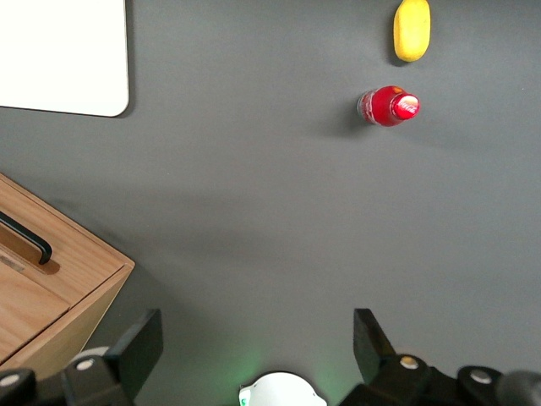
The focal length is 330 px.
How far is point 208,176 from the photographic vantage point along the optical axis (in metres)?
0.571

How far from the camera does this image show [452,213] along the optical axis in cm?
55.8

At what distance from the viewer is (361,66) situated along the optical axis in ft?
1.654

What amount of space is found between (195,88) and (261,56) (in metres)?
0.119

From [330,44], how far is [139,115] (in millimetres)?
334

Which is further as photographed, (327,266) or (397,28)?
(327,266)

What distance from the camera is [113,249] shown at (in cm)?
62.0

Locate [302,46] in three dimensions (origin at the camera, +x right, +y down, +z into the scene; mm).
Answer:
(43, -244, 502)

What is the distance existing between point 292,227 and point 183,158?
22.6 cm

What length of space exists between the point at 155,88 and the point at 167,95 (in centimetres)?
2.2

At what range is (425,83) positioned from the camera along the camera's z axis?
19.84 inches

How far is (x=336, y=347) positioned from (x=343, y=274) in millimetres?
164

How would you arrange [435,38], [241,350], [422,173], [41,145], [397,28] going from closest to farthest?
[397,28]
[435,38]
[422,173]
[41,145]
[241,350]

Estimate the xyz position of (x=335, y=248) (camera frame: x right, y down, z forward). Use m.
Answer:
(0.110, 0.081, 0.592)

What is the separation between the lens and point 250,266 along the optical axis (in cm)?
61.4

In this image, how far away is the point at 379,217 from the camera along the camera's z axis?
570 millimetres

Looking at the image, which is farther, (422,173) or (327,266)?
(327,266)

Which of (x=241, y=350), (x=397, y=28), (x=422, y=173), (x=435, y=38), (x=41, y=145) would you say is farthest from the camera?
(x=241, y=350)

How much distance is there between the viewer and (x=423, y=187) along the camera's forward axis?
54.9 centimetres

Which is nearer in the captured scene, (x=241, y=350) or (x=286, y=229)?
(x=286, y=229)

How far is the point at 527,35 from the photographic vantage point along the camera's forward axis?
477mm

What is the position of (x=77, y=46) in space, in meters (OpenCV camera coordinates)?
(-0.321, -0.256, 0.525)

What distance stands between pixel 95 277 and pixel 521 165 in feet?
2.400
